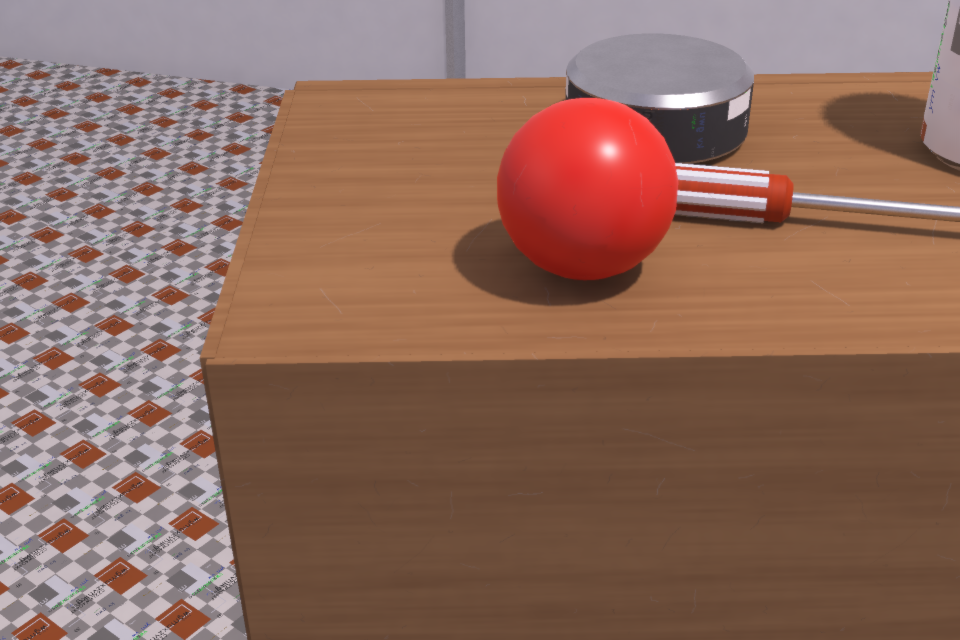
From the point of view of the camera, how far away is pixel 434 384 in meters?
0.410

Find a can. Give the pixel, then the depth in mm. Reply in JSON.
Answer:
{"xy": [671, 89], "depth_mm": 513}

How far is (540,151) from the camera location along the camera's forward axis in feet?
1.352

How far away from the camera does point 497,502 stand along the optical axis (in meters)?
0.440

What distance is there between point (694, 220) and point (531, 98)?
0.472 feet

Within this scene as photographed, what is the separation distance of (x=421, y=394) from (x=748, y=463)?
12.3 cm

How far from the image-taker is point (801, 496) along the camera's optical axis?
17.36 inches

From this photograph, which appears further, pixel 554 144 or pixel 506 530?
pixel 506 530

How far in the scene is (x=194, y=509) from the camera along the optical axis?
244.9 centimetres

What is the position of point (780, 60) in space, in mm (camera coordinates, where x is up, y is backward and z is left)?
(821, -3754, -951)

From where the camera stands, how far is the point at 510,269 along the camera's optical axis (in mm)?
456

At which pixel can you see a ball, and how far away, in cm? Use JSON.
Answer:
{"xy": [587, 188], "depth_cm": 40.5}

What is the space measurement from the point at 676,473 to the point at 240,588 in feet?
0.580

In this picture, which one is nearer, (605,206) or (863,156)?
(605,206)

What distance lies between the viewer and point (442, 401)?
414mm

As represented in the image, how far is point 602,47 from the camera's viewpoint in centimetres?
55.7

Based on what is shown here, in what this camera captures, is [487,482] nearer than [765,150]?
Yes

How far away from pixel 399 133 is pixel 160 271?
2.823 metres

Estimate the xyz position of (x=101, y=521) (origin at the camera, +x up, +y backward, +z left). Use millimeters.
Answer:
(-411, -2421, 773)
